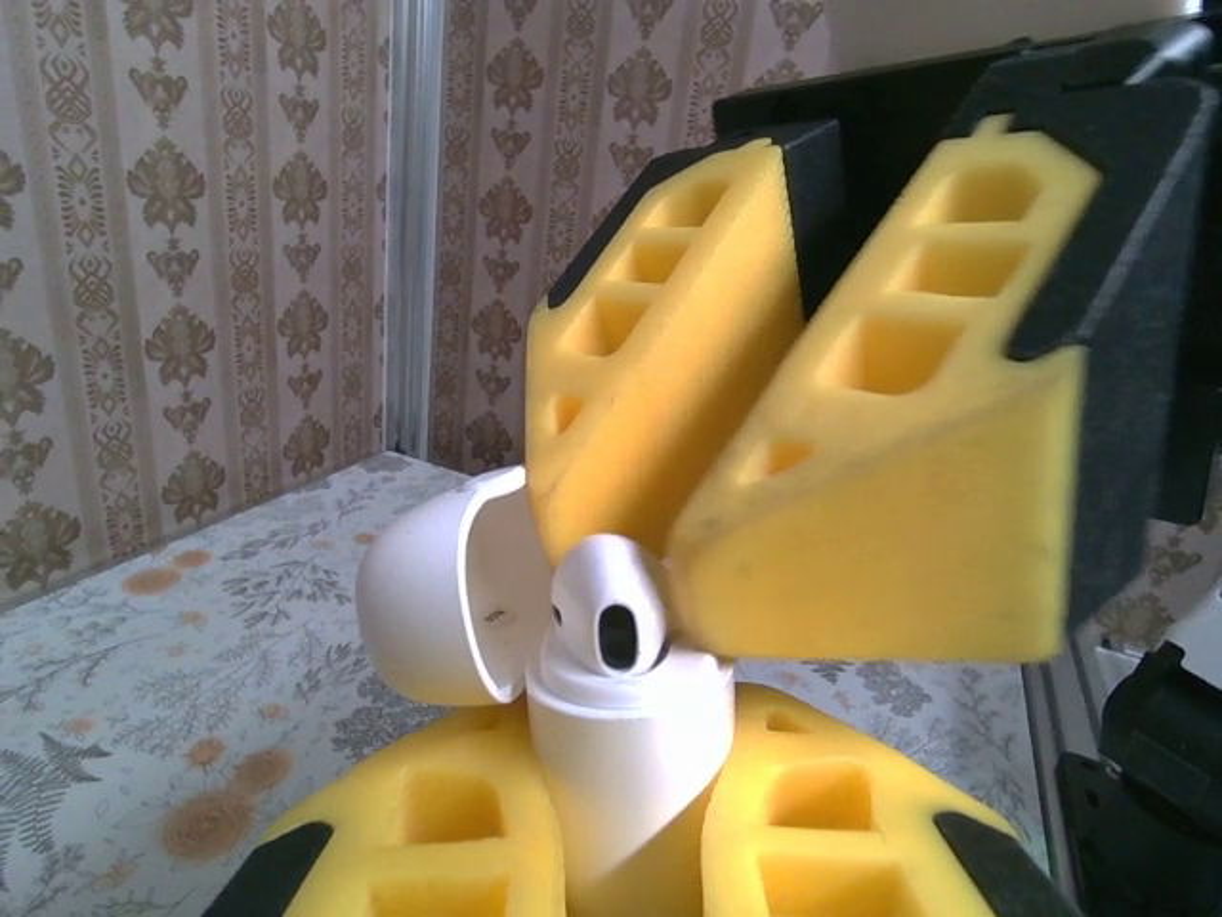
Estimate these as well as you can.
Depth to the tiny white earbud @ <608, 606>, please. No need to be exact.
Somewhere near 7 centimeters.
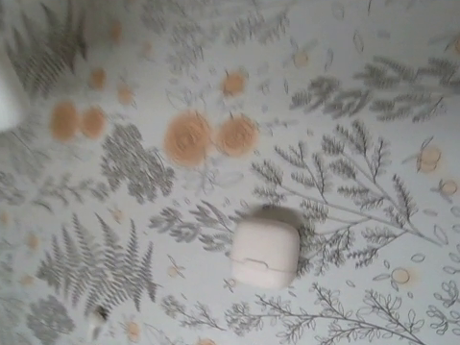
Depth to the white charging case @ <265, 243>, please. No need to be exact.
Somewhere near 24 centimeters.
